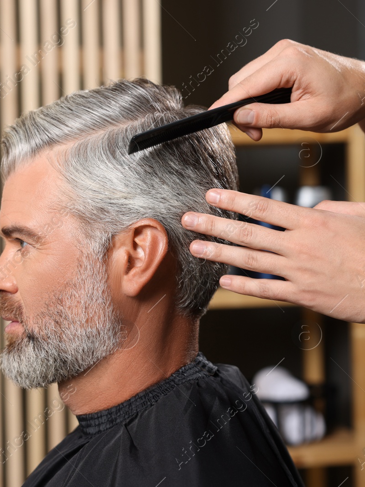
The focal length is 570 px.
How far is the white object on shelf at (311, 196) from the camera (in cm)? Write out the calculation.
Edges: (296, 196), (332, 196)
Physical size ≈ 13.1 cm
Size in pixels = 332 − 296 = 36 px
Depth = focal length × physical size ÷ size in pixels = 570 × 13.1 ÷ 36 = 207.4 cm
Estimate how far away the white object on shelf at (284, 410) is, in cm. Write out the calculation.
Edges: (267, 366), (313, 440)
Physical size ≈ 32.3 cm
Size in pixels = √((313 − 267)² + (440 − 366)²) = 87 px
Depth = focal length × physical size ÷ size in pixels = 570 × 32.3 ÷ 87 = 211.6 cm
